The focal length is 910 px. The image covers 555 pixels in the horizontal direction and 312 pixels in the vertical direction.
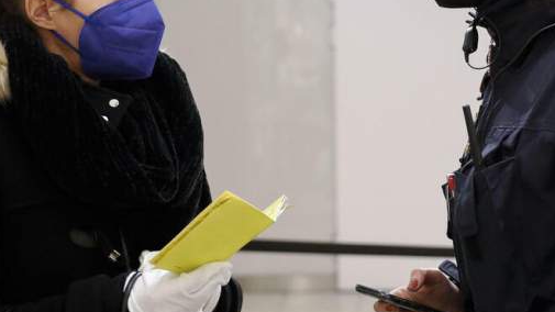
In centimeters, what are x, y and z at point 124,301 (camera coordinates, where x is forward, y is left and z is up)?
(149, 24, -23)

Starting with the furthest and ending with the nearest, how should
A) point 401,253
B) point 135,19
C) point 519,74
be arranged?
1. point 401,253
2. point 135,19
3. point 519,74

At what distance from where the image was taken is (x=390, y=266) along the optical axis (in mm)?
3905

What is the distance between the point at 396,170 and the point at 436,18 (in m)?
0.67

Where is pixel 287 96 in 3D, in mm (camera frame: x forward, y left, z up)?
(3994, -44, 264)

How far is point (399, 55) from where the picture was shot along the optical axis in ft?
12.6

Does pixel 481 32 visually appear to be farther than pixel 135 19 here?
Yes

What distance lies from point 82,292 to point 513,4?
810mm

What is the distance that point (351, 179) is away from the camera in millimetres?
3960

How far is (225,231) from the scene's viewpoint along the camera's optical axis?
1342mm

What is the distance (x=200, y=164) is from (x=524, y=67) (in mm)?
777

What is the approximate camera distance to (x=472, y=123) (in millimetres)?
1185

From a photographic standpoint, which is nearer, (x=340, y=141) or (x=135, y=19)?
(x=135, y=19)

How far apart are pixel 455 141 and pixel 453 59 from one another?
1.13ft

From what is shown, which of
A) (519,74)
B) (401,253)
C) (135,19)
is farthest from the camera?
(401,253)

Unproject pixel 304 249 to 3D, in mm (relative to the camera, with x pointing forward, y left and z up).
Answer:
(4033, -123, -413)

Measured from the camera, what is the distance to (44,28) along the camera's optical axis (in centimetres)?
169

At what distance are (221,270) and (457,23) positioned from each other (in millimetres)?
2517

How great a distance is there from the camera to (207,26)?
4010 mm

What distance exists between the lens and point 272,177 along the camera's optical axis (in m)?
4.04

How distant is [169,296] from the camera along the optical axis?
1.47 meters

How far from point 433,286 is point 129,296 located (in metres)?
0.49

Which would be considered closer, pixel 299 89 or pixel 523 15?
pixel 523 15
